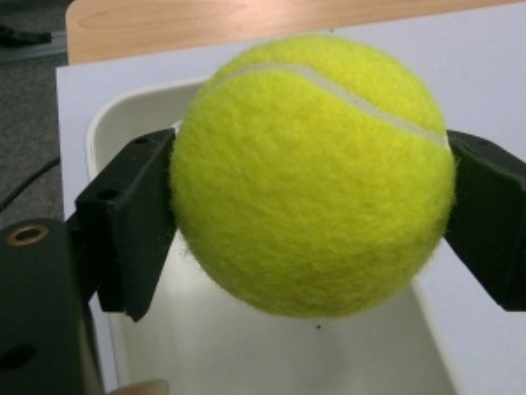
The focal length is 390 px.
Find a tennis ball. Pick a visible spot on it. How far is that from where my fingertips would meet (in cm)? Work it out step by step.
Where the fingertips would meet: at (298, 173), depth ~ 10.8 cm
Tennis ball: at (310, 167), depth ~ 7.6 cm
Ahead = object depth - fingertip depth = 7.6 - 10.8 = -3.2 cm
Right of the fingertips ~ 0.1 cm
Down from the fingertips ~ 0.0 cm
Distance = sqrt(ahead**2 + right**2 + down**2) = sqrt((-3.2)**2 + 0.1**2 + 0.0**2) = 3.2 cm
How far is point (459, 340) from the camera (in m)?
0.21
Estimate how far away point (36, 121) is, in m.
1.04
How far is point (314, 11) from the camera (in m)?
0.34
